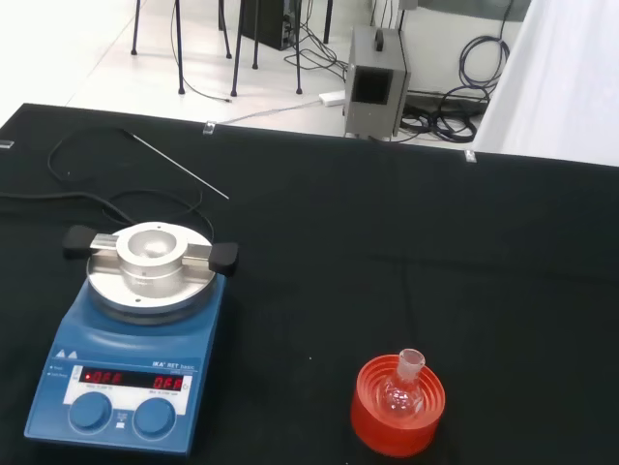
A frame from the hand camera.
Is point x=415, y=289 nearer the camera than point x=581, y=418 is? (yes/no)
No.
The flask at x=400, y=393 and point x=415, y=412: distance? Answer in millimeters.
24 millimetres.
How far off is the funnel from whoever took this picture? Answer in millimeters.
No funnel in view.
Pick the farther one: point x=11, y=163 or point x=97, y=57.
Point x=97, y=57.
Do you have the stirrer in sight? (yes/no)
Yes.
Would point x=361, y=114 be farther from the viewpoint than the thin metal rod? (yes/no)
Yes.
